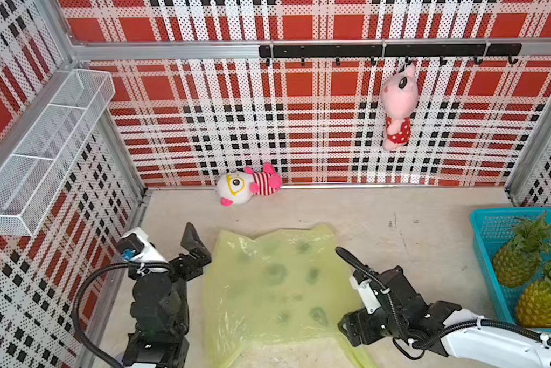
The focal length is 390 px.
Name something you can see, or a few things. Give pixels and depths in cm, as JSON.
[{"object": "black hook rail", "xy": [336, 53], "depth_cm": 89.9}, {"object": "pink hanging plush toy", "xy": [398, 94], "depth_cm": 92.3}, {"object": "white wire mesh shelf", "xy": [15, 199], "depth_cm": 70.2}, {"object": "white pink plush bird", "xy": [234, 188], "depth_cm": 114.2}]
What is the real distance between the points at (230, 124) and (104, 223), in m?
0.442
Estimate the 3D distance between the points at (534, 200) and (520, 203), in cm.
6.5
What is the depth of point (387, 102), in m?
0.935
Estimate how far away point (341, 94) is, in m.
1.041
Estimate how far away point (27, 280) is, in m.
0.793
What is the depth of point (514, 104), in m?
1.054
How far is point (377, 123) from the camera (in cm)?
111.9
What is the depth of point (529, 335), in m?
0.520
